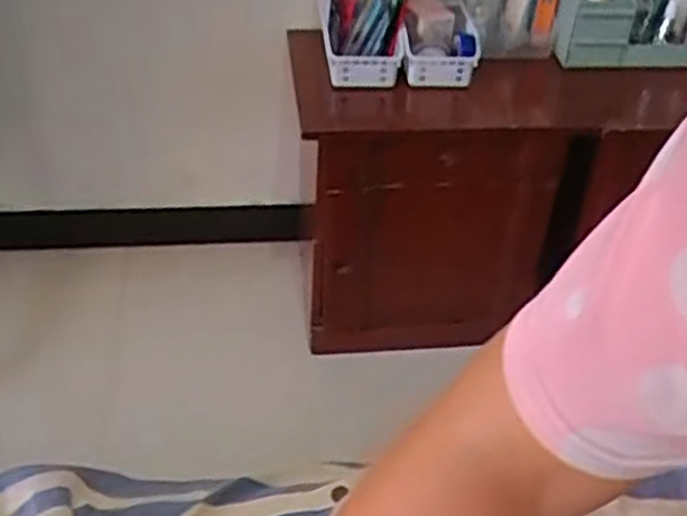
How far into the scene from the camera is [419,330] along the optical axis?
1.430 m

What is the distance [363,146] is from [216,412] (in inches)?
22.30

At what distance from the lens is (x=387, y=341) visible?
145.6cm

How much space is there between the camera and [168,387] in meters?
1.494

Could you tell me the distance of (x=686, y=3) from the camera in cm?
133.1

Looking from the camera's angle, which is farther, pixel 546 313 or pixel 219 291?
pixel 219 291

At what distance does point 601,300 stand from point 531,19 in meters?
1.090

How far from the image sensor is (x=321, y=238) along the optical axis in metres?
1.293

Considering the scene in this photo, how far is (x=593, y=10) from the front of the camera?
1.294 metres

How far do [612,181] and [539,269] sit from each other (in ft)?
0.774

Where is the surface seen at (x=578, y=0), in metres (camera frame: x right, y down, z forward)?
(0.378, -0.413, 1.309)

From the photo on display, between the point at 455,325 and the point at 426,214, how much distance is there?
0.250 meters

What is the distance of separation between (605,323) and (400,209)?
0.938 meters

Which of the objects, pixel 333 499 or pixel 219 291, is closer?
pixel 333 499

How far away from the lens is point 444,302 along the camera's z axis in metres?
1.371

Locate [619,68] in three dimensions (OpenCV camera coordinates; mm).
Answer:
(452, -310, 1337)

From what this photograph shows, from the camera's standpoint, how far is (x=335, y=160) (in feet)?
3.895

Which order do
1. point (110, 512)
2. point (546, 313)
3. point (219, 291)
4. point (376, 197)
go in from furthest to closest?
point (219, 291) > point (376, 197) > point (110, 512) > point (546, 313)

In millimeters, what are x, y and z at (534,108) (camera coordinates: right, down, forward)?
(308, -242, 1324)

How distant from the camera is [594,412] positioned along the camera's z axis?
0.346 metres

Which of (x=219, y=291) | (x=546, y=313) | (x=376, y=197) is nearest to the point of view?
(x=546, y=313)

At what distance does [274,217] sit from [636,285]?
1323 millimetres

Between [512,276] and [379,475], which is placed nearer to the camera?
[379,475]
